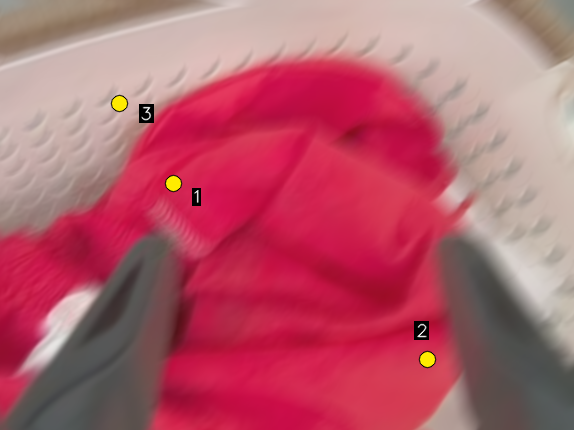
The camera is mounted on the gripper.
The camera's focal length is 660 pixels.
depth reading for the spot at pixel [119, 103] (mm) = 233
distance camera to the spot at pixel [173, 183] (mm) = 230
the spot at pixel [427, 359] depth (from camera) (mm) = 210
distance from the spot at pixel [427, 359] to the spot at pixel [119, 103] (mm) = 136
